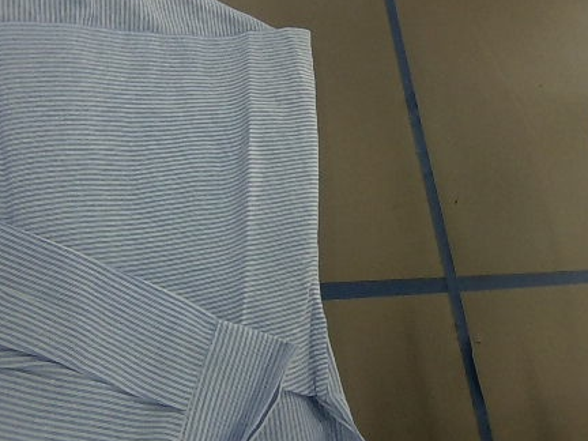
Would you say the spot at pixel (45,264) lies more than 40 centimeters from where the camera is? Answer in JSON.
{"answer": false}
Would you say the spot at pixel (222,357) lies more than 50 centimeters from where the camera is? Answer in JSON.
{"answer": false}
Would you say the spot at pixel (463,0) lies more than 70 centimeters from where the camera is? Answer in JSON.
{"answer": false}
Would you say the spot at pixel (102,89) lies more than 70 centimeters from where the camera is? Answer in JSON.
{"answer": false}
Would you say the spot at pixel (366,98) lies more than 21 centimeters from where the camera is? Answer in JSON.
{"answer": true}
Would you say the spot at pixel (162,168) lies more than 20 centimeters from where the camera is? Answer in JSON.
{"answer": true}
